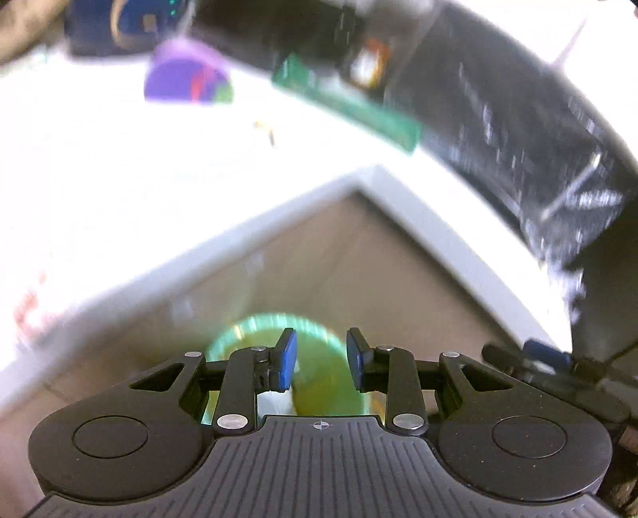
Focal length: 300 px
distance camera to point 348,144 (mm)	355
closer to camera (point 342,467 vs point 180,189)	point 342,467
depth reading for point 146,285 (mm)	172
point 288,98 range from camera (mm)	381
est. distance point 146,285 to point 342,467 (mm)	174
